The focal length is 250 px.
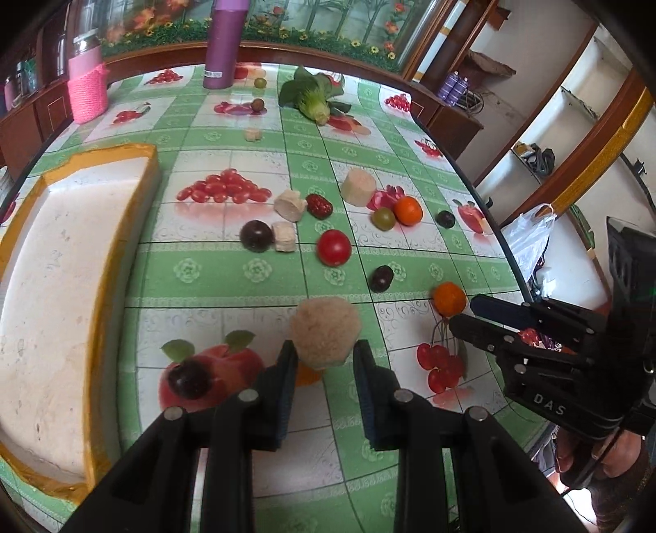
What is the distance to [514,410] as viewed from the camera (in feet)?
0.650

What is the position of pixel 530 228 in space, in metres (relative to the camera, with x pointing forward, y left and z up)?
(0.762, -0.850, 0.220)

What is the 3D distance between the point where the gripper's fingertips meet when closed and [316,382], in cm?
5.5

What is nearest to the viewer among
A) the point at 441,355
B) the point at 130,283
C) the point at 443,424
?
the point at 443,424

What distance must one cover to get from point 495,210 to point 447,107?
2.182 feet

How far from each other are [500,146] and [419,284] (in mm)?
1538

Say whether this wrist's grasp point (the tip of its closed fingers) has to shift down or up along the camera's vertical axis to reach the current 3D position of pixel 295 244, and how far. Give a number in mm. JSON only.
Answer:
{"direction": "up", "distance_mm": 66}

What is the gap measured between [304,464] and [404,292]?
0.176m

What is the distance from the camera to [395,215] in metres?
0.288

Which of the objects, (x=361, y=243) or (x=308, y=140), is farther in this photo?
(x=308, y=140)

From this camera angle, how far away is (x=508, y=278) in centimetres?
31.9

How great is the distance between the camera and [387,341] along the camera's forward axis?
0.669 ft

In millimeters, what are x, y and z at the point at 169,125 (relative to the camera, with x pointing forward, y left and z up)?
(256, 220, 224)

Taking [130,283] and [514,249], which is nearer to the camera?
[130,283]

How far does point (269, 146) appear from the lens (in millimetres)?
283

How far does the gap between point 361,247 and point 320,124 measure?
0.804 feet

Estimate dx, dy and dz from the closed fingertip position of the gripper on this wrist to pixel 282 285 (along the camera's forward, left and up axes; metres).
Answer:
(0.069, 0.033, 0.032)

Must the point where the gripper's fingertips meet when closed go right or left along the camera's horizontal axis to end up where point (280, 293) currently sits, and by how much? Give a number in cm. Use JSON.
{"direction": "left", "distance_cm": 3.4}

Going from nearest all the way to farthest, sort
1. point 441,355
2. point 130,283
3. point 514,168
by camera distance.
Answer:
point 130,283 < point 441,355 < point 514,168

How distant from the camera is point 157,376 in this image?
5.32 inches

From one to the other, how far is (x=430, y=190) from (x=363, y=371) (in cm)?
35.0

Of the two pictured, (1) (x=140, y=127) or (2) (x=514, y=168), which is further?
(2) (x=514, y=168)

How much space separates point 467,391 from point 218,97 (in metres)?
0.556

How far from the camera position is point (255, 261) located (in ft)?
0.664

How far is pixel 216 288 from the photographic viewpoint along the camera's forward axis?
0.591 feet

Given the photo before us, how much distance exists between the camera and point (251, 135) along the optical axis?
27.0cm

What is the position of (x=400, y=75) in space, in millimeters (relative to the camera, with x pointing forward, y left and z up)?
(1002, -426, 1150)
